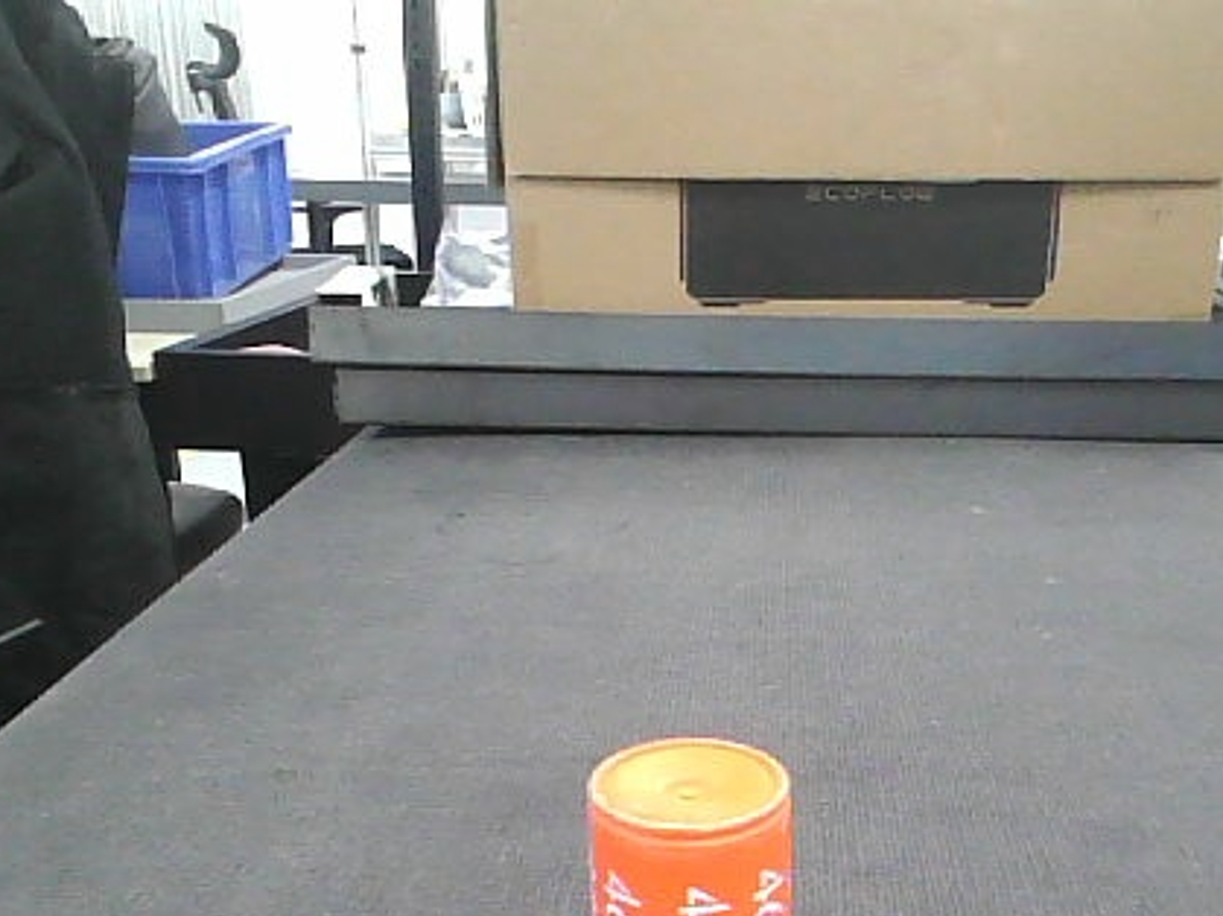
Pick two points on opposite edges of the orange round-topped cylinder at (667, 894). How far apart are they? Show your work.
Real span ≈ 4.5 cm
Edges: (595, 897), (793, 889)
Span in pixels = √((793 - 595)² + (897 - 889)²) = 198 px
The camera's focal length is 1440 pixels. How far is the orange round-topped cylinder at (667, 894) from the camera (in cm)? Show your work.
Depth = focal length × real span / span in pixels = 1440 × 4.5 / 198 = 32.7 cm
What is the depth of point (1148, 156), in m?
0.90
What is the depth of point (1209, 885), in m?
0.44
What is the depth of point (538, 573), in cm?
70.1
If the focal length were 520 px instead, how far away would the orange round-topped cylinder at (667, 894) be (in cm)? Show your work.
Depth = focal length × real span / span in pixels = 520 × 4.5 / 198 = 11.8 cm
